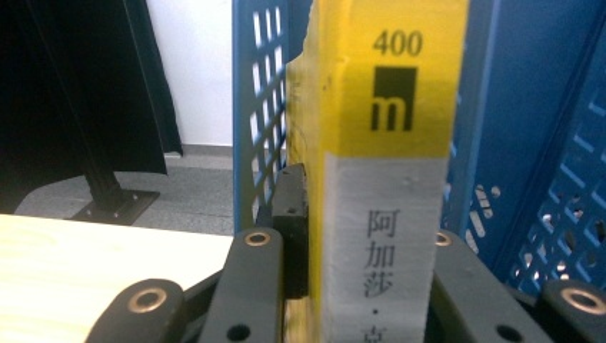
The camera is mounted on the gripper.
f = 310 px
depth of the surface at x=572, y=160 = 17.0 cm
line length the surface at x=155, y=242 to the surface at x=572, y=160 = 40.1 cm
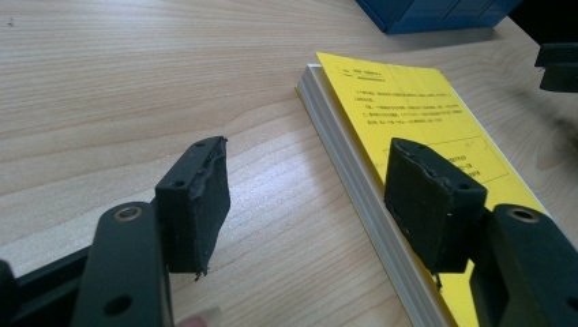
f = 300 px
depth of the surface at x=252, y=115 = 17.4 cm
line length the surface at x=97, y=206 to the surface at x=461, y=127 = 23.6 cm
